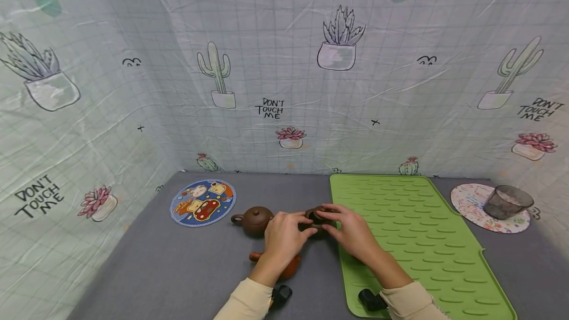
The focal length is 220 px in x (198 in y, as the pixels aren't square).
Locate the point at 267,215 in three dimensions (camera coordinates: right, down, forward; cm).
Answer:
(-4.2, 15.1, 54.4)

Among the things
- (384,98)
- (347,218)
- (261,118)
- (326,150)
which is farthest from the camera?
(326,150)

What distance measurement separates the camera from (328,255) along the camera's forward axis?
1.667ft

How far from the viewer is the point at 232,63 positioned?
0.486 metres

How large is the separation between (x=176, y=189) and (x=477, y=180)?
3.031ft

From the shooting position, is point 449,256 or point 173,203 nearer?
point 449,256

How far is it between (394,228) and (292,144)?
1.171ft

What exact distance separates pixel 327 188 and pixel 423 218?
25.9 cm

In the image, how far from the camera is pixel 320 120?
1.892 ft

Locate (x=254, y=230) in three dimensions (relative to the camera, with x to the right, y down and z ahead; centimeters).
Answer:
(-7.1, 18.6, 52.8)

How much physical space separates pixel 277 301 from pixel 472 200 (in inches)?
23.73

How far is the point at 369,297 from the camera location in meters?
0.393

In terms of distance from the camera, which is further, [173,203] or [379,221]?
[173,203]

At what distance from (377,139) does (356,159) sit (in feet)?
0.312

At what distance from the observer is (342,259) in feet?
1.608

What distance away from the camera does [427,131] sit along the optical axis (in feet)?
1.894

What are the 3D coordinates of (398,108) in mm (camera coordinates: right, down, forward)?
(272, -135, 532)

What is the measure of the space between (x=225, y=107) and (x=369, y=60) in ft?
1.142

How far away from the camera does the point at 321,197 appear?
2.083 feet

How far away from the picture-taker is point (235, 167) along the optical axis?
734mm

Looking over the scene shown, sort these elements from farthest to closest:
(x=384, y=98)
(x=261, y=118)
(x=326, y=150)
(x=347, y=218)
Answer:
(x=326, y=150) > (x=261, y=118) > (x=384, y=98) > (x=347, y=218)

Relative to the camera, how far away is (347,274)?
0.463 m

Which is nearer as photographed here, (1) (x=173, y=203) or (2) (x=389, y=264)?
(2) (x=389, y=264)
